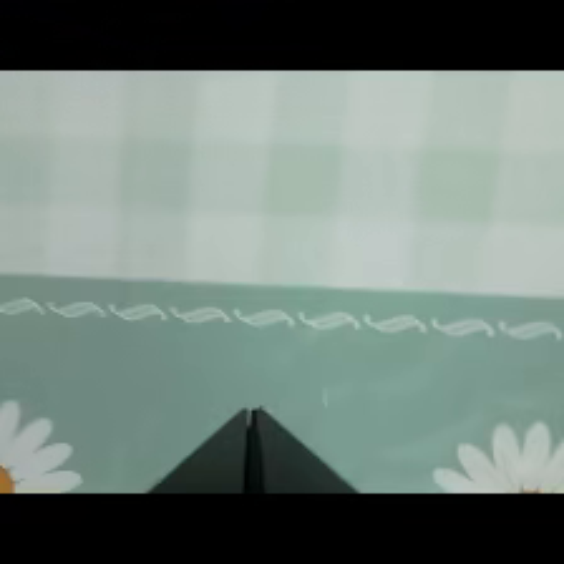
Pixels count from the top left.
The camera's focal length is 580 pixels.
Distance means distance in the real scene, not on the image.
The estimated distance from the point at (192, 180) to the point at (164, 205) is 2.1 cm.
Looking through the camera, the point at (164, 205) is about 33.0 cm away.
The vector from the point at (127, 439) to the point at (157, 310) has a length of 8.2 cm.
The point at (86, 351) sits 34.5 cm from the camera.
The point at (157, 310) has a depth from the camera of 33.5 cm.
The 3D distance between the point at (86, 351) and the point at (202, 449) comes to 20.5 cm.
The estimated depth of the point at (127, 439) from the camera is 35.1 cm.
